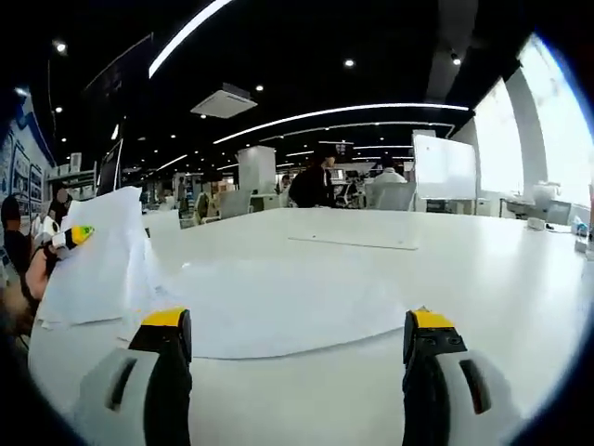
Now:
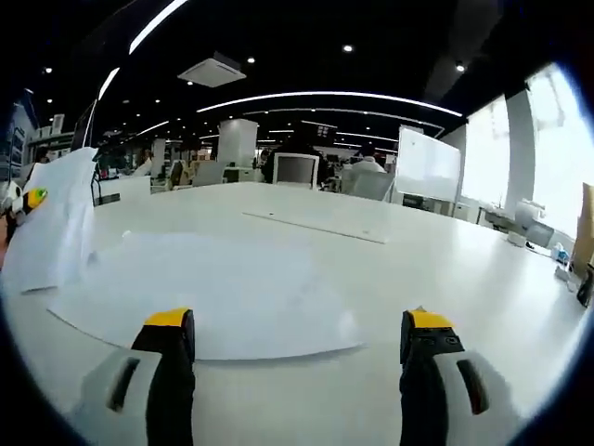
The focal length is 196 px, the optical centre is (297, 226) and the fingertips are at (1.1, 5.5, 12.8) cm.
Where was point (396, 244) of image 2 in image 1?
[427, 249]
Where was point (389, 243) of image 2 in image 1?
[420, 249]
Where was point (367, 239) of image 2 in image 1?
[401, 247]
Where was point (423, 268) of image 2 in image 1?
[453, 265]
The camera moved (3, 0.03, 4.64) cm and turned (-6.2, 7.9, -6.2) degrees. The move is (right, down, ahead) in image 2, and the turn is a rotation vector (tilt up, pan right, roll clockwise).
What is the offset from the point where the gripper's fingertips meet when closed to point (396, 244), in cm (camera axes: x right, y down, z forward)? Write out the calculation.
Match in image 1: (427, 249)
Lens distortion: too large to triangulate
Estimated depth ≈ 31.1 cm
Right of the camera ≈ 17.4 cm
Down from the camera ≈ 3.3 cm
From the fingertips = (right, down, depth) - fingertips = (17.4, 3.3, 31.1) - (1.1, 5.5, 12.8) = (16.3, -2.2, 18.3) cm
Would the fingertips close on that exact spot? no
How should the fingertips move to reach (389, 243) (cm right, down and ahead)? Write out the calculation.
Match in image 1: (420, 249)
Lens distortion: too large to triangulate
Estimated depth ≈ 31.1 cm
Right of the camera ≈ 15.9 cm
Down from the camera ≈ 3.1 cm
From the fingertips = (right, down, depth) - fingertips = (15.9, 3.1, 31.1) - (1.1, 5.5, 12.8) = (14.8, -2.4, 18.3) cm
Would the fingertips close on that exact spot? no
